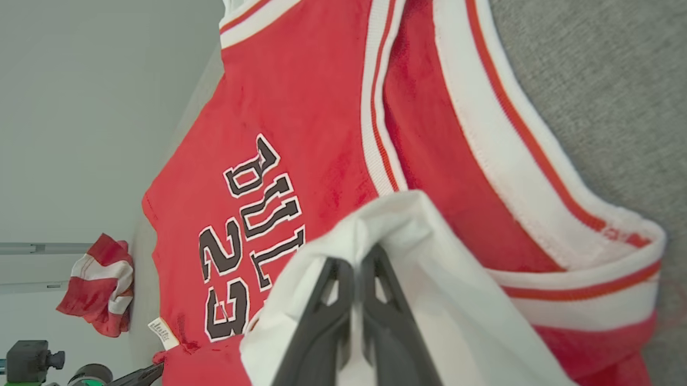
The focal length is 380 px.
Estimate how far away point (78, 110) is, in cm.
69.3
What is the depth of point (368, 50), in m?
0.163
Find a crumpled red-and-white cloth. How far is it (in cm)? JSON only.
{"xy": [100, 288], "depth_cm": 53.9}
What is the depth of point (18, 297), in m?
0.977
